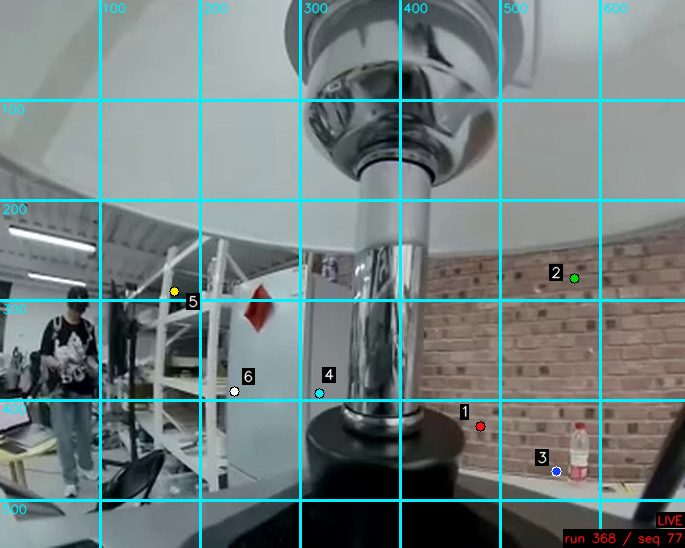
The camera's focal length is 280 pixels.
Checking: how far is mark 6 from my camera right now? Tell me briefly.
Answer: 113.3 centimetres or so.
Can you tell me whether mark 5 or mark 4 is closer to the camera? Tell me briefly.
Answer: Mark 4 is the nearer one.
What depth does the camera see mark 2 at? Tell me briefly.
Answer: Depth: 90.8 centimetres.
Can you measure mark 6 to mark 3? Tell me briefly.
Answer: Close to 139.8 centimetres.
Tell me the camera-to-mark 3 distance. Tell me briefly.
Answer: The depth is 72.0 centimetres.
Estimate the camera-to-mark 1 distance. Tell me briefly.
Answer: It's about 97.3 centimetres away.
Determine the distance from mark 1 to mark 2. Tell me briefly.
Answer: Looks like 74.2 centimetres.
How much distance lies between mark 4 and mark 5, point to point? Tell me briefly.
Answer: roughly 240.2 centimetres
